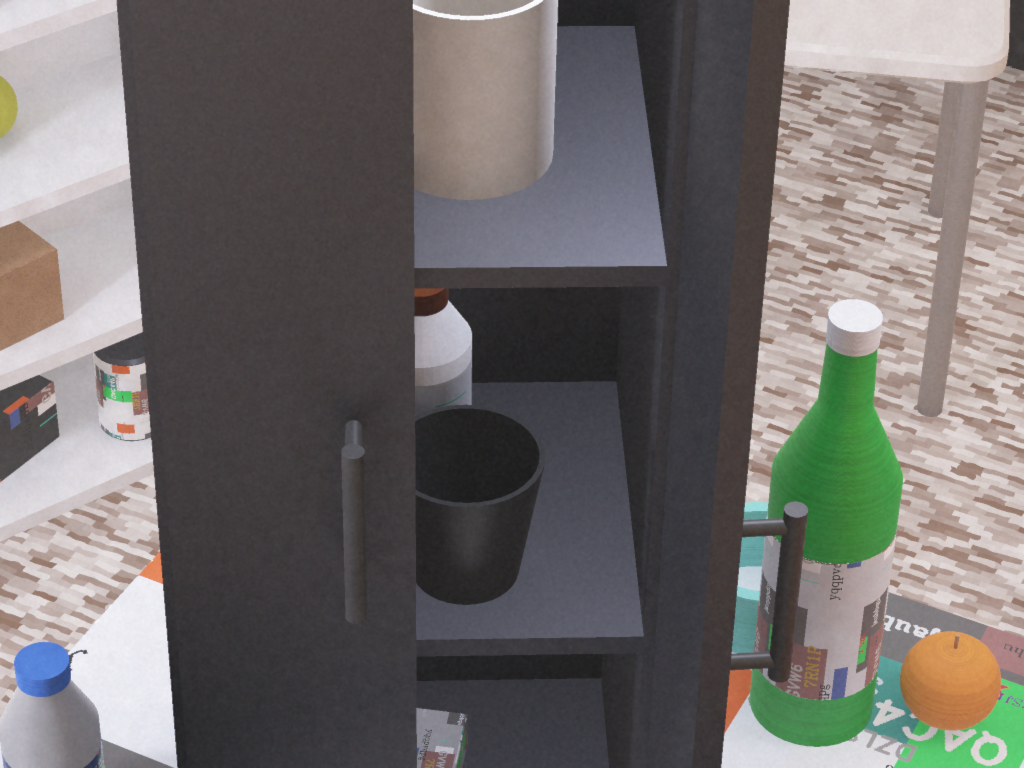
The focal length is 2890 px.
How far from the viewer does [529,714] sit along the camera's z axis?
1.756 metres

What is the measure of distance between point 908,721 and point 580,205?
0.547 metres

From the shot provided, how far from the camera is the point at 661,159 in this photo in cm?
134.7

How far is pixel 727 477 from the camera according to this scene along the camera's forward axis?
49.14 inches

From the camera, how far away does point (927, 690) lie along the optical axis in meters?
1.737

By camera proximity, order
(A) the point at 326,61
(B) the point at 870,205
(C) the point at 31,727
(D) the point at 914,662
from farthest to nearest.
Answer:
(B) the point at 870,205 → (D) the point at 914,662 → (C) the point at 31,727 → (A) the point at 326,61

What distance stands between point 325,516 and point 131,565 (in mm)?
1586

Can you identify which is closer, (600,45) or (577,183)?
(577,183)

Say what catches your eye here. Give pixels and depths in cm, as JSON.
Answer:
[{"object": "bottle", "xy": [49, 715], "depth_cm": 158.1}]

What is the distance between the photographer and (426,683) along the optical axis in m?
1.775

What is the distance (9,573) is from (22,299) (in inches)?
11.23

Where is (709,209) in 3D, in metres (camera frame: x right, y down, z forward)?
(0.084, -0.074, 1.230)

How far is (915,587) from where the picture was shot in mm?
2940

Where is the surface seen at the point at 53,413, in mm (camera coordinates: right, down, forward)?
(-484, 31, 3049)

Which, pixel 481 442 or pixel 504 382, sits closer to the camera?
pixel 481 442

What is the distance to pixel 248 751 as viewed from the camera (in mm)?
1492

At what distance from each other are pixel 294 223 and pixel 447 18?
0.117m

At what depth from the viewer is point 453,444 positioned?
1.501 m
